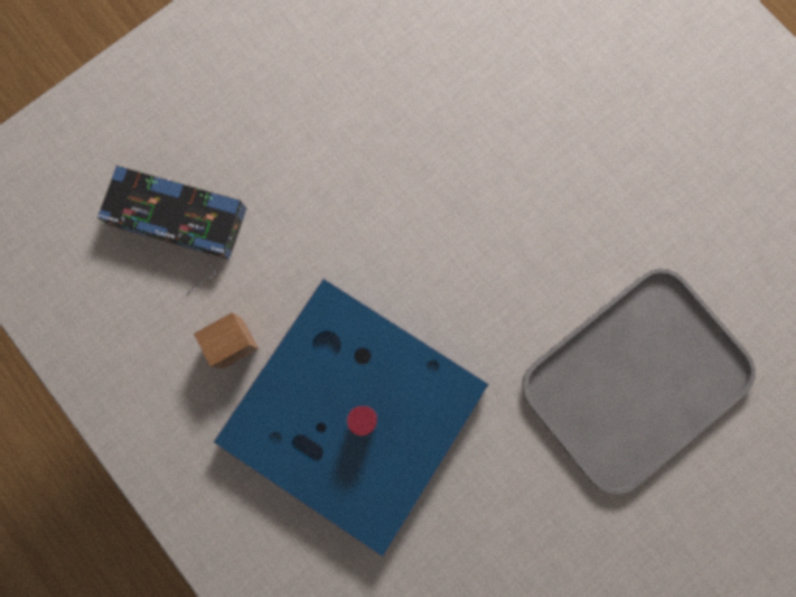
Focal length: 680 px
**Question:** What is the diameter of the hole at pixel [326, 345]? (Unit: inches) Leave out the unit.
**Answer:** 1.2

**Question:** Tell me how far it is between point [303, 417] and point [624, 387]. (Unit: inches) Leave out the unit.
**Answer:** 13.3

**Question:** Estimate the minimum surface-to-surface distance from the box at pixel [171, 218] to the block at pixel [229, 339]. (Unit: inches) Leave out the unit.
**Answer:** 2.6

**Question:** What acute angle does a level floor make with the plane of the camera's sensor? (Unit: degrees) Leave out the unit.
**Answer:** 9

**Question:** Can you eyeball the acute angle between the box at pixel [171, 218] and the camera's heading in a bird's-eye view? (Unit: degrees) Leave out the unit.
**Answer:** 74

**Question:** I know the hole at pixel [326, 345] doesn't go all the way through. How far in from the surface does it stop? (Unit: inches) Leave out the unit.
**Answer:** 0.5

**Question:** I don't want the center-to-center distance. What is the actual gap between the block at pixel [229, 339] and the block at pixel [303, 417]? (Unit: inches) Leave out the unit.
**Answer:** 0.8

